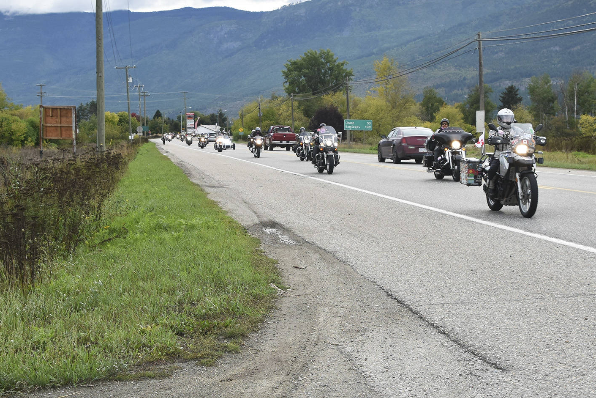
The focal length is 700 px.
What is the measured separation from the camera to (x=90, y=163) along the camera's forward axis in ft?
59.7

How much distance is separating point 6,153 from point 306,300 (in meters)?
28.1

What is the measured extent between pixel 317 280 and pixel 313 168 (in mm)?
20583

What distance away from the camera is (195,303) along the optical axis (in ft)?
20.2

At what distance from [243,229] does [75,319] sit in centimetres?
549

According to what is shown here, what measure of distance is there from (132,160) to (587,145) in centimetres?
2427

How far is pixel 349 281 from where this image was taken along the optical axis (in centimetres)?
732

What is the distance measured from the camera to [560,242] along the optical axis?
9.02 meters

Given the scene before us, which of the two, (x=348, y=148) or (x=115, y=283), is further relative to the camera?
(x=348, y=148)

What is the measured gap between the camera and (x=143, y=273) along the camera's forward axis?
7.31 m

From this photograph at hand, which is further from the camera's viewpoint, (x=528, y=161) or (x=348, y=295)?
(x=528, y=161)

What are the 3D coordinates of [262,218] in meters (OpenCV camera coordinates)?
(-0.64, 0.34, 12.74)

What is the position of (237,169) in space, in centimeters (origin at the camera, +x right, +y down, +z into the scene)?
(-247, -119, 2873)

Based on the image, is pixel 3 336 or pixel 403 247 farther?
pixel 403 247

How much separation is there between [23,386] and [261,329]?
1849 mm

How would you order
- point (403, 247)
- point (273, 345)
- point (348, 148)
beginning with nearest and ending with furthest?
point (273, 345)
point (403, 247)
point (348, 148)

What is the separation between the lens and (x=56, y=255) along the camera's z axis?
8632 millimetres

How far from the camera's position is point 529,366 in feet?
14.7

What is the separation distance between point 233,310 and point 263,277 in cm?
125

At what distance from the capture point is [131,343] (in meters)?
4.99

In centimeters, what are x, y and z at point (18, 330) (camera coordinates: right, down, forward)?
(-204, 96, 524)

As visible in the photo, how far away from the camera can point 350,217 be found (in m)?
12.4

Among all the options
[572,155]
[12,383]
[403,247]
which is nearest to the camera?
[12,383]
